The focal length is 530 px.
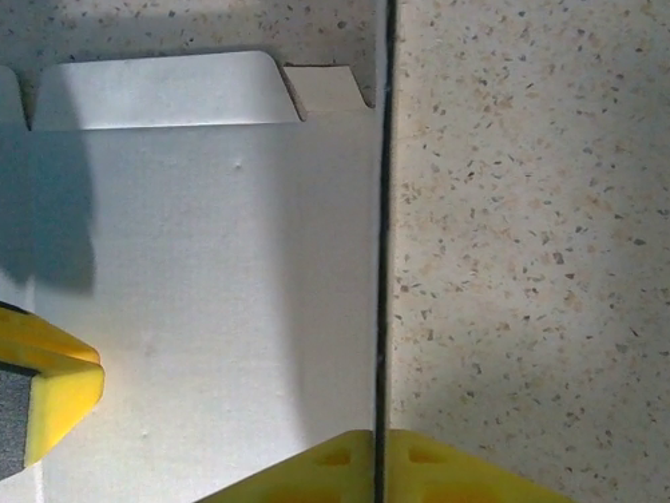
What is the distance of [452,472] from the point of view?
2.83 inches

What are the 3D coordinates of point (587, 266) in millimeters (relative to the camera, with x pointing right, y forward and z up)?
(92, 185, -6)

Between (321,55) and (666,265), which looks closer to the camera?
(666,265)

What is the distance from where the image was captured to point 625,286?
7.16 inches

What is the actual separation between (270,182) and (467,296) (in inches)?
3.60

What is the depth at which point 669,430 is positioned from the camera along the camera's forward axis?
0.180 metres

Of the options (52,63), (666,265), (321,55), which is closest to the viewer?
(666,265)

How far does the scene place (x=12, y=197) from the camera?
255 mm

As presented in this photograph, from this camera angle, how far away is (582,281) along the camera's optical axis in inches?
7.32

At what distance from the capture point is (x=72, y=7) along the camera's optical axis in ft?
0.783

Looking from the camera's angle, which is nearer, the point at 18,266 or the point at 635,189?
the point at 635,189

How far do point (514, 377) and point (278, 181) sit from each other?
12.1 cm

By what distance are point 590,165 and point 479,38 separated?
6.2cm

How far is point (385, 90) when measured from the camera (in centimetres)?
20.1

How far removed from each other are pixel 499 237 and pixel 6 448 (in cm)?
18.8

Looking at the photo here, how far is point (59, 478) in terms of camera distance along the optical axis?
0.847ft

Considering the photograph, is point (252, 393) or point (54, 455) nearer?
point (252, 393)

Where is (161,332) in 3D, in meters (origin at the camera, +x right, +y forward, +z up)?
(-0.077, 0.237, -0.036)

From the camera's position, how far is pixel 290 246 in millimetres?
217

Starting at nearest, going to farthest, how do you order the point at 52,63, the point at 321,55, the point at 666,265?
the point at 666,265, the point at 321,55, the point at 52,63

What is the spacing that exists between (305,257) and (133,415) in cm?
11.2

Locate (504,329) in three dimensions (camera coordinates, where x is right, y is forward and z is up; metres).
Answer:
(0.065, 0.195, -0.030)

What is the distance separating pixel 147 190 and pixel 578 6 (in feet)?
0.610
